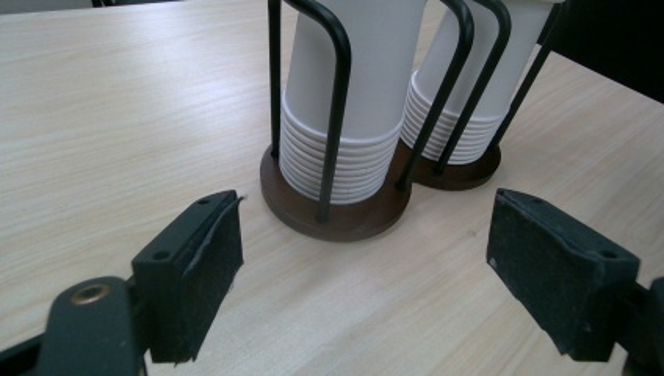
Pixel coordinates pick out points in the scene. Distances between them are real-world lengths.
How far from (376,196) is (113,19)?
365 millimetres

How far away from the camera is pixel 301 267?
0.648 ft

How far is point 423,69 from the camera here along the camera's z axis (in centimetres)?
24.4

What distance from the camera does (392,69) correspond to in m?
0.162

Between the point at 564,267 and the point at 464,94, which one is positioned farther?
the point at 464,94

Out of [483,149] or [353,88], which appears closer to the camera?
[353,88]

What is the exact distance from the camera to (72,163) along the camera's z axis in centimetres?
22.6

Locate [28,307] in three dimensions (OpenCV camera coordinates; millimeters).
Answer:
(-145, 58, 162)

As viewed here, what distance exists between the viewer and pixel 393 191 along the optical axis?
233mm

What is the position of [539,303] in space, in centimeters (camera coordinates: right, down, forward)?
(4.8, 2.6, 7.7)

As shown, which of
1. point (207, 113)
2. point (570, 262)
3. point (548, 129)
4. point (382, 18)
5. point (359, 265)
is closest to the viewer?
point (570, 262)

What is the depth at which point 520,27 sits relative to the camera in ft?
0.637

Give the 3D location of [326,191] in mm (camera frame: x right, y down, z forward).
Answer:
(-2, 2, 189)

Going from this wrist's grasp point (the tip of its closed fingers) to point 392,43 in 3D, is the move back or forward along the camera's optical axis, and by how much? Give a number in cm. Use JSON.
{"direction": "forward", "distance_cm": 4.0}

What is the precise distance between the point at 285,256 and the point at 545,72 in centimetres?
43.4

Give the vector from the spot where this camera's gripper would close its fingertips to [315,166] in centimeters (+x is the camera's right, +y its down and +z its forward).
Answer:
(-1.9, -1.9, 8.5)

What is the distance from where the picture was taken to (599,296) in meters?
0.062

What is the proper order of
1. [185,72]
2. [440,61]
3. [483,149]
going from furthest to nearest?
[185,72]
[483,149]
[440,61]

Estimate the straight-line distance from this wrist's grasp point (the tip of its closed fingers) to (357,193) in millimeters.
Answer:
102

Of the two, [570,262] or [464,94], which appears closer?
[570,262]

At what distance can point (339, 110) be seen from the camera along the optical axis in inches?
5.92

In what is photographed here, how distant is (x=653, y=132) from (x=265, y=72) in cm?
42.6

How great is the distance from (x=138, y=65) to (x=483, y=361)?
0.363 metres

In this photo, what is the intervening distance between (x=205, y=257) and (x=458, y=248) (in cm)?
18.6

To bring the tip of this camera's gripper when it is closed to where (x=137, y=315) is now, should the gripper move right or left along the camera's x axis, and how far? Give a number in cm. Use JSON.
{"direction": "left", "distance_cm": 4.6}

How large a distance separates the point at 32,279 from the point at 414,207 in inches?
8.88

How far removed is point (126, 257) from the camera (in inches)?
7.31
